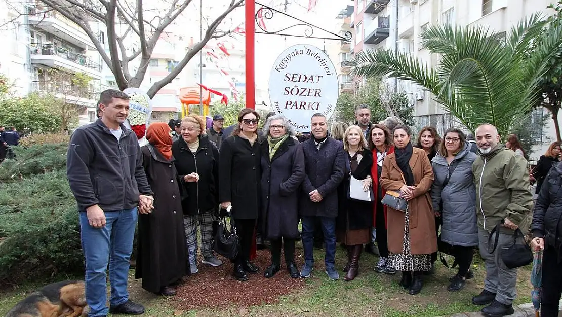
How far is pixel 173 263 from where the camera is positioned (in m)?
3.82

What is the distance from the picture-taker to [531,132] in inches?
396

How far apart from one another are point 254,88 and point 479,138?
112 inches

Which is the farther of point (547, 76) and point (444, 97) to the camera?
point (547, 76)

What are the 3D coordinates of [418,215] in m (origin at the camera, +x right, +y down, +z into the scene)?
(1.50, 0.63, 3.85)

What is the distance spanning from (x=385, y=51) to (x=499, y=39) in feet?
5.17

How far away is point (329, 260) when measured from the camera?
4.40 meters

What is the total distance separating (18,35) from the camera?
76.2 feet

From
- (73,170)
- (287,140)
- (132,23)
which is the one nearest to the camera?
(73,170)

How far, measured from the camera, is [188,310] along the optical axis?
358cm

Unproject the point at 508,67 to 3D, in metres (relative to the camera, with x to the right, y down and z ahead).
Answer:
(3.05, -1.22, 4.73)

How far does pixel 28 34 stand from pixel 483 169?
3055 centimetres

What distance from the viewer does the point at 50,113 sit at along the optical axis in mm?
18469

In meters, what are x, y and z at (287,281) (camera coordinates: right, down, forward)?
(0.08, 1.48, 4.23)

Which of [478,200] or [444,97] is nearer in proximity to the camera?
[478,200]

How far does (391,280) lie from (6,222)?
15.0 ft

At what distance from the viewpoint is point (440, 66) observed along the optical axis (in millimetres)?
5465

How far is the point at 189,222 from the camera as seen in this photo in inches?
172

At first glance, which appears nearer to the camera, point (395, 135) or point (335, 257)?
point (395, 135)

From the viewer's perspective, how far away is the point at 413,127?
679 inches

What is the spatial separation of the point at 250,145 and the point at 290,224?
1.06m

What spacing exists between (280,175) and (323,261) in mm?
1565

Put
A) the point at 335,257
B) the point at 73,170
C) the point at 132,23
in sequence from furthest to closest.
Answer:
the point at 132,23
the point at 335,257
the point at 73,170
